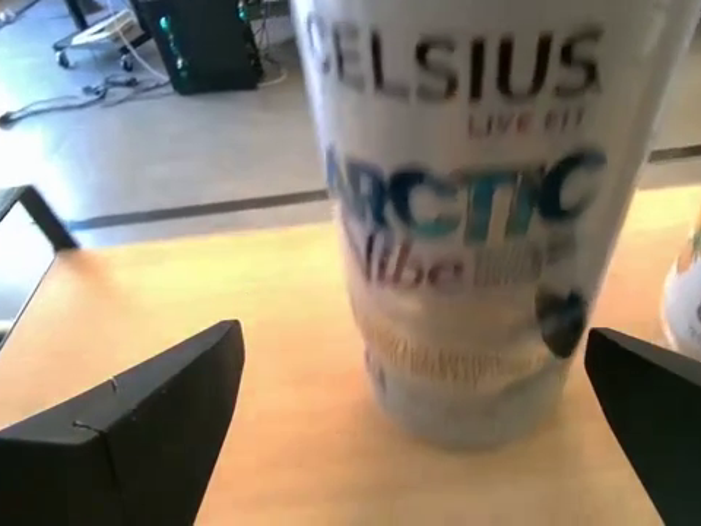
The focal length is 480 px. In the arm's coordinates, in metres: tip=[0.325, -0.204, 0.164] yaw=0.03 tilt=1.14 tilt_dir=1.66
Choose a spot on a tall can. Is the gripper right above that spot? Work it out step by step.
Tall can: at (487, 97)
Spot straight below the gripper: (434, 407)
Error right in the picture: about 0.010 m
Error up in the picture: about -0.013 m, after correcting for the viewing angle (in raw pixels, the point is above the landing spot)
Picture right, in the arm's axes = (cos(yaw), sin(yaw)) = (cos(0.03), sin(0.03)) = (1.000, 0.030)
Picture up, in the arm's axes = (-sin(yaw), cos(yaw)) = (-0.030, 1.000)
Move = error right * picture right + error up * picture up = 0.010 * (1.000, 0.030) + (-0.013) * (-0.030, 1.000) = (0.010, -0.013) m
New position = tip + move = (0.325, -0.204) + (0.010, -0.013) = (0.335, -0.217) m
Length of the move = sqrt(0.010^2 + (-0.013)^2) = 0.016 m
Lined up (within 0.02 m)? 0.016 < 0.02, so yes
